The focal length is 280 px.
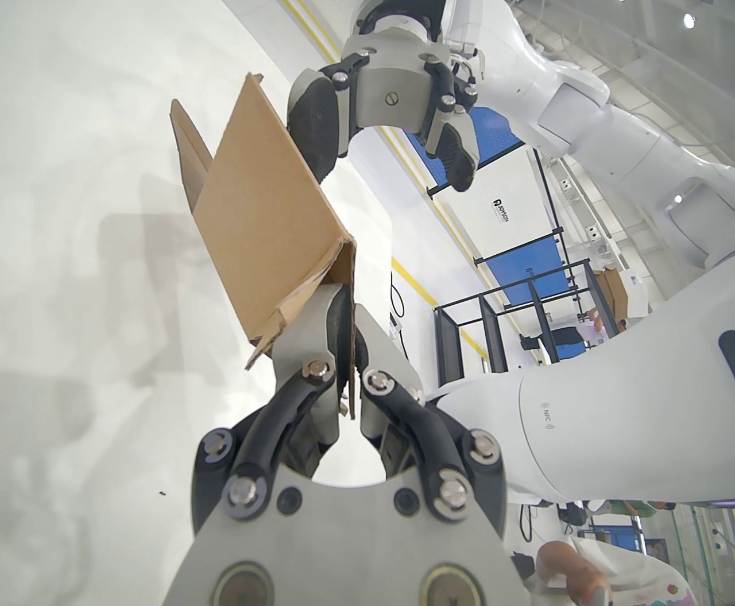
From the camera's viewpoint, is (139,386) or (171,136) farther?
(171,136)

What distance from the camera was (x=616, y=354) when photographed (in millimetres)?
364

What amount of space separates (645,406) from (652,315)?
0.432ft

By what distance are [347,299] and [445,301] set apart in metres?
2.649

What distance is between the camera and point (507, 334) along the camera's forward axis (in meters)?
3.988

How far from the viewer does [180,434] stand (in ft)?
0.670

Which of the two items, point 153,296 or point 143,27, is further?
point 143,27

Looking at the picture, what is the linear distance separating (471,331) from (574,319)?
233.8 cm

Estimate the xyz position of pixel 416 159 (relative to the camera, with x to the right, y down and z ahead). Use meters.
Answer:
(0.748, -1.703, 3.121)

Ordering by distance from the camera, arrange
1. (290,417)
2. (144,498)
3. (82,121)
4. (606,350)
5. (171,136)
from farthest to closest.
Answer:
(606,350) → (171,136) → (82,121) → (144,498) → (290,417)

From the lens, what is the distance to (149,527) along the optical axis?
170 millimetres

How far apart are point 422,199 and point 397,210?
831 mm

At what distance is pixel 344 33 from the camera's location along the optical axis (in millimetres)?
2229

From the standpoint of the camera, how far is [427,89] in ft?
0.540

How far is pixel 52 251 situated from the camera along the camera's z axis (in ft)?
0.566

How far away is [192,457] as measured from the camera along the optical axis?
0.205 metres

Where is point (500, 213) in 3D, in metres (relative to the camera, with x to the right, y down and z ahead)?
(1.887, -1.198, 3.424)
